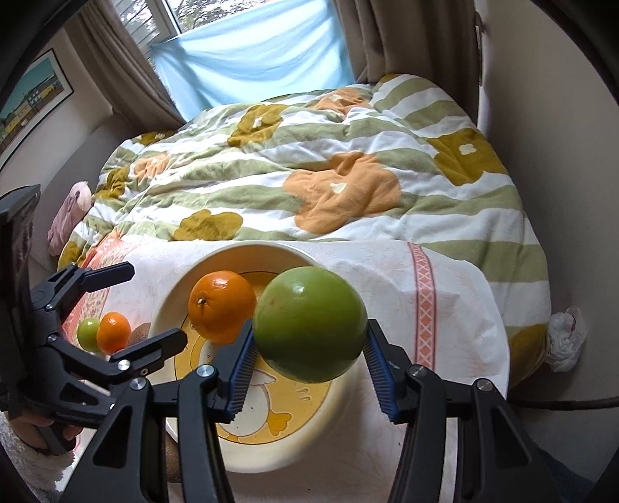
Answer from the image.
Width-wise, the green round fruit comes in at 5.0cm.
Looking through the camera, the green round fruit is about 8.8cm away.
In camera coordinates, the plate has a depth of 21.2cm.
